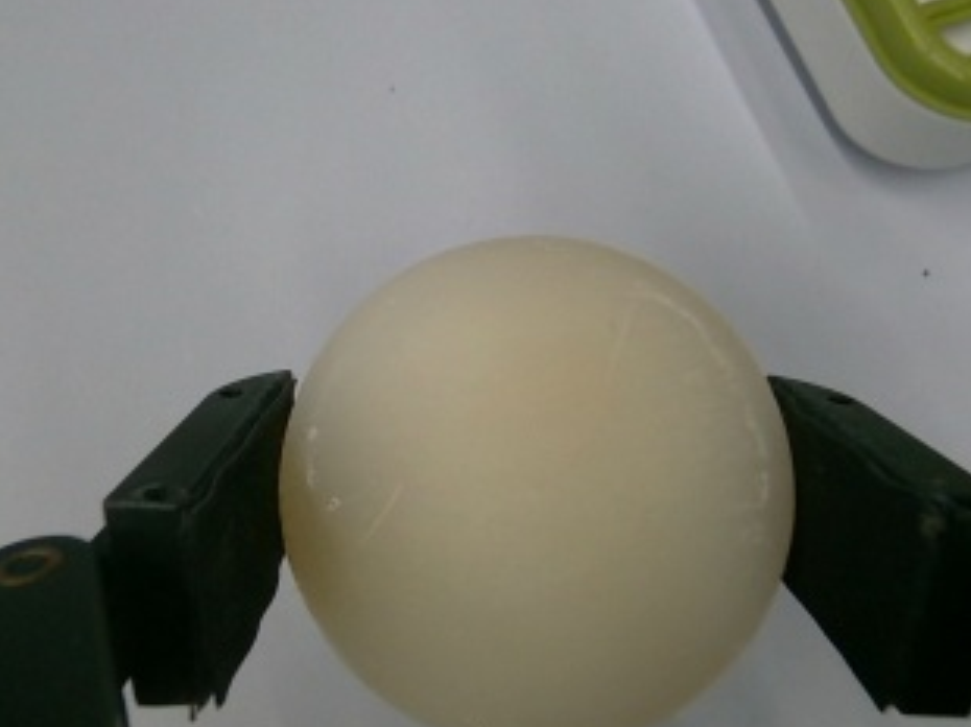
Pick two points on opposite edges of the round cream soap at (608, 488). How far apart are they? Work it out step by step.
Real span ~ 6.1 cm
Opposite edges: (283, 488), (790, 488)
Span in pixels = 790 - 283 = 507 px
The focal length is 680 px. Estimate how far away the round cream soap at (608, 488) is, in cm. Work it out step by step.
Distance from the camera = focal length * real span / span in pixels = 680 * 6.1 / 507 = 8.2 cm
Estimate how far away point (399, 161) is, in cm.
17.2
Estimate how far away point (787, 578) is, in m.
0.088
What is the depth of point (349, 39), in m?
0.181
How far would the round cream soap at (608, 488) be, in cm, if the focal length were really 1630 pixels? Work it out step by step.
Distance from the camera = focal length * real span / span in pixels = 1630 * 6.1 / 507 = 19.6 cm
